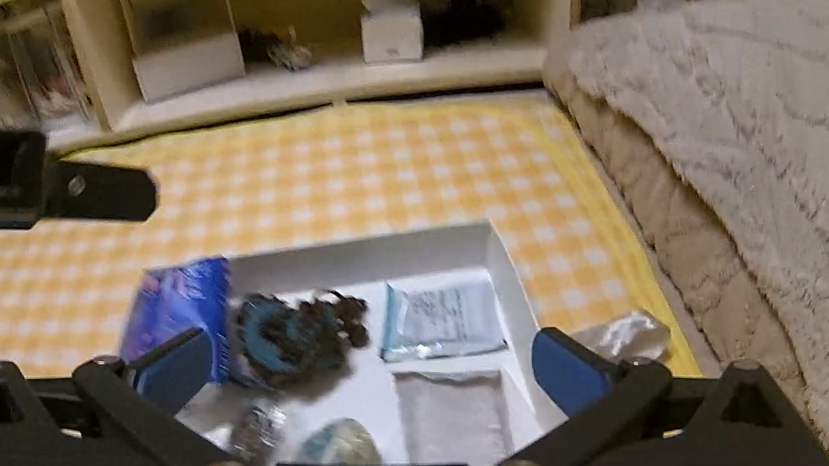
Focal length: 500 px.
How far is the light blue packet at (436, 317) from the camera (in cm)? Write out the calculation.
Physical span ≈ 9.6 cm
Edges: (383, 324), (497, 310)
Span in the image = √((497 − 383)² + (324 − 310)²) = 115 px
Distance = focal length × physical span / span in the image = 500 × 9.6 / 115 = 41.7 cm
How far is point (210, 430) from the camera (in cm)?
33.9
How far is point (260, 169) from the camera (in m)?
0.591
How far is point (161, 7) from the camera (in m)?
0.748
